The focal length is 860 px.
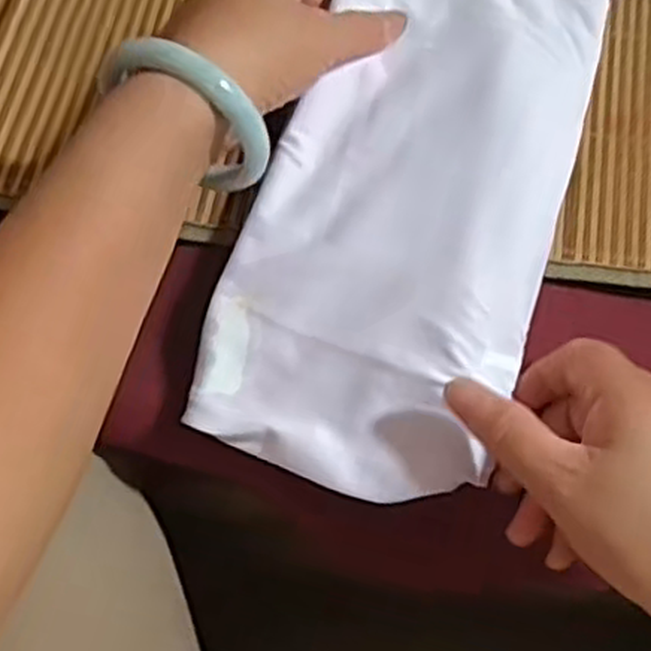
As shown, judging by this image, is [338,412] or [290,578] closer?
[338,412]

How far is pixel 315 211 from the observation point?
1.310 ft

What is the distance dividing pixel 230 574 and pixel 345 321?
462mm

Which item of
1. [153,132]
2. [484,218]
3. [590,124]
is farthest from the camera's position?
[590,124]

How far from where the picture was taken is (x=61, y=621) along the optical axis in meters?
0.419

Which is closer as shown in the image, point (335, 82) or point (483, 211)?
point (483, 211)

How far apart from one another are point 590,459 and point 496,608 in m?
0.498

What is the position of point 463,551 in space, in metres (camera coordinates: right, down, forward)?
(0.127, 0.206, 0.775)

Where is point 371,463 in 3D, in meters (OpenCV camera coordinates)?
(0.020, 0.058, 0.363)

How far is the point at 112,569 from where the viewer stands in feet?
1.412

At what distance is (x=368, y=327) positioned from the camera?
0.369 m

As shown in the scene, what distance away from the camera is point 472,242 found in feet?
1.225

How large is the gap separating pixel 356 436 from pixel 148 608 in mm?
149

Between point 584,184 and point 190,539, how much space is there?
0.494 meters

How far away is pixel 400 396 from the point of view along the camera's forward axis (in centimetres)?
36.2

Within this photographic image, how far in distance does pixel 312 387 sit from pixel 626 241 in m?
0.164

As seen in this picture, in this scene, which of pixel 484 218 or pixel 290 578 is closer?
pixel 484 218

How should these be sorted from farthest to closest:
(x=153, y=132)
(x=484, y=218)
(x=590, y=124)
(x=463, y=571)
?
(x=463, y=571)
(x=590, y=124)
(x=484, y=218)
(x=153, y=132)

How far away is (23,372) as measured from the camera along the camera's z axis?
32.1 cm

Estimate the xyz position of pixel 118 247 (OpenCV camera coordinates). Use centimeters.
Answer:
(-7.6, -2.9, 33.8)

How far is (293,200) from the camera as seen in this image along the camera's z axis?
40.3 cm

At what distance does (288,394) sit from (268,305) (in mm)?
41

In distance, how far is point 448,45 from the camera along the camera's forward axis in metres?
0.419
